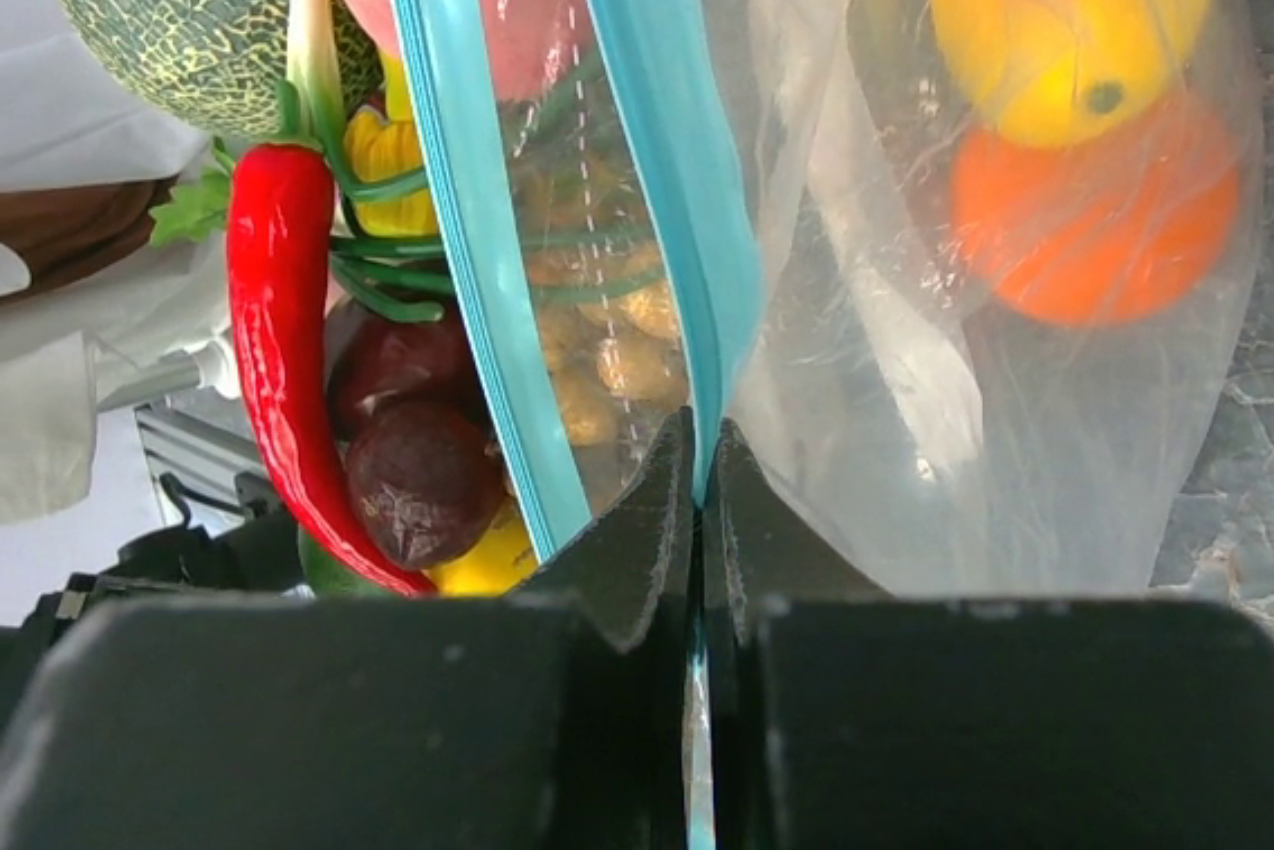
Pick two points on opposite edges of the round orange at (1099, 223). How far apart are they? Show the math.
Real size ~ 6.3 cm
Opposite edges: (1084, 144), (1119, 322)
Apparent size = sqrt((1119 - 1084)**2 + (322 - 144)**2) = 181 px
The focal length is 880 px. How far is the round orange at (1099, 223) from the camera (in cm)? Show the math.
Depth = focal length * real size / apparent size = 880 * 6.3 / 181 = 30.6 cm
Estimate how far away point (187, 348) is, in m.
0.631
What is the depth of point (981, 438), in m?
0.325
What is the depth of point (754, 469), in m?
0.117
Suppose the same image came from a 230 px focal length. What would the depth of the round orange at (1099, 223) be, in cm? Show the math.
Depth = focal length * real size / apparent size = 230 * 6.3 / 181 = 8.0 cm
